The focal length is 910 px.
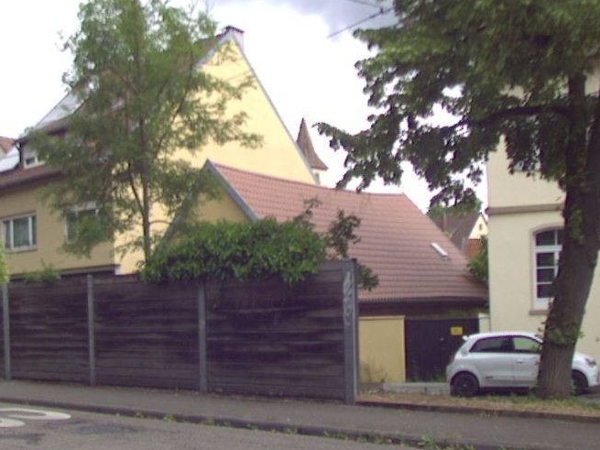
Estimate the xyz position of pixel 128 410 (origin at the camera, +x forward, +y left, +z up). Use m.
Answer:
(13.32, 2.57, -2.69)

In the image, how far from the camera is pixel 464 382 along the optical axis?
75.8 ft

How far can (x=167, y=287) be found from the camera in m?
15.9

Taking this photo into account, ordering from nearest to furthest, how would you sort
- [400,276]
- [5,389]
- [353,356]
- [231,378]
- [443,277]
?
[353,356] < [231,378] < [5,389] < [400,276] < [443,277]

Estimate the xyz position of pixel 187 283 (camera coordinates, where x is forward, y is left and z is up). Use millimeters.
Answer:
(15343, 1920, -962)

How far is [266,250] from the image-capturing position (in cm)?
1399

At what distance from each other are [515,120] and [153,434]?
8.01m

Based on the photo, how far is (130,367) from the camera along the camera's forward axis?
644 inches

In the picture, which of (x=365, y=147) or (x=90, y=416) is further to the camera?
(x=365, y=147)

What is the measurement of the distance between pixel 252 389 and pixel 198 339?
1.44 metres

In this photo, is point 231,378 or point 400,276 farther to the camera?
point 400,276

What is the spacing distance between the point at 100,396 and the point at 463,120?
319 inches

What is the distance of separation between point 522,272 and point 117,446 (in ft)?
55.2

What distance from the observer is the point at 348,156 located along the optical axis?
1583 cm

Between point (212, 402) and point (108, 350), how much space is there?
351 centimetres

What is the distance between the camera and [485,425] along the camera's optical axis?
10.8 metres

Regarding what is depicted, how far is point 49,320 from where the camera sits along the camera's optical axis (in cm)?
1799

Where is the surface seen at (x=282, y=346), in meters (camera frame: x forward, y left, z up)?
(14.10, 0.28, -1.83)

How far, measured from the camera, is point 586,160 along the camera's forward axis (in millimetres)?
14786

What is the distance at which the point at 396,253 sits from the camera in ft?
113

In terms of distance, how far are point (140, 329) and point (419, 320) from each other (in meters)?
16.7

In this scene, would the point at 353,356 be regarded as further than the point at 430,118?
No

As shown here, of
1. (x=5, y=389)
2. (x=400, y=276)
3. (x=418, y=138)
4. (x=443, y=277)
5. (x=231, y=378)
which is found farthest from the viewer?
(x=443, y=277)
